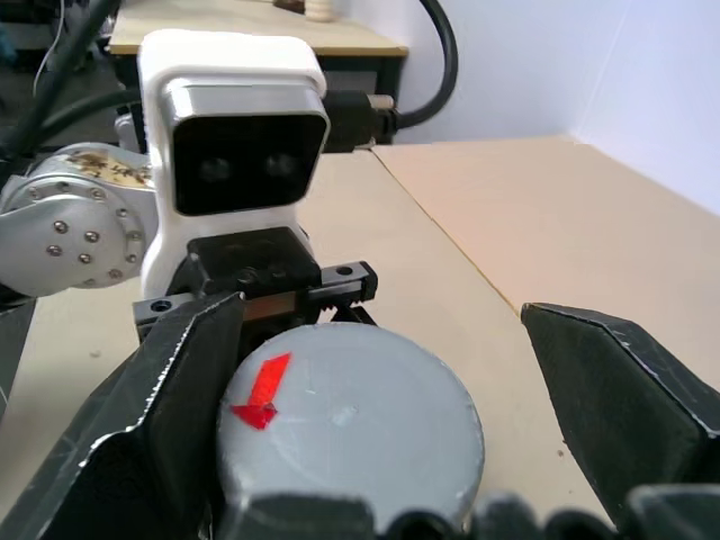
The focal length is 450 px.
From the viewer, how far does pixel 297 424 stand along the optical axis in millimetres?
78

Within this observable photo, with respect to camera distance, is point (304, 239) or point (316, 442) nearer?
point (316, 442)

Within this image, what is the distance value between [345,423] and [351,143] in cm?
10.2

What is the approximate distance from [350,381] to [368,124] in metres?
0.094

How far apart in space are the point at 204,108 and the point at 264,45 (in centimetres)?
2.8

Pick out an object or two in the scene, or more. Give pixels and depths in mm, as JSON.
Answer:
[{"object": "lid", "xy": [349, 432], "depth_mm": 78}]

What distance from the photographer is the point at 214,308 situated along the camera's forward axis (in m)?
0.081

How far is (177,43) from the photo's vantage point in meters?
0.109

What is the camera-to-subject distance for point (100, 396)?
6.1cm

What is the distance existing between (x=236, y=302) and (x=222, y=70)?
58mm

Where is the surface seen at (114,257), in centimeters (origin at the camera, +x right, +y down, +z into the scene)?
(-10.5, -0.6, 19.7)

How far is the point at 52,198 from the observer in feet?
0.576

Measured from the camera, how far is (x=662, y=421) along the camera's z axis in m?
0.062

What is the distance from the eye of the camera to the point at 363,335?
3.79 inches

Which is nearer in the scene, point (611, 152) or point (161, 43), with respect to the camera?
point (161, 43)

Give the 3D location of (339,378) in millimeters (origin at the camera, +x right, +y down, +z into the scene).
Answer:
(-2, 21, 86)

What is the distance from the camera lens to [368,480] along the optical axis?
72mm

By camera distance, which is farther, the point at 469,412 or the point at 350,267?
the point at 350,267
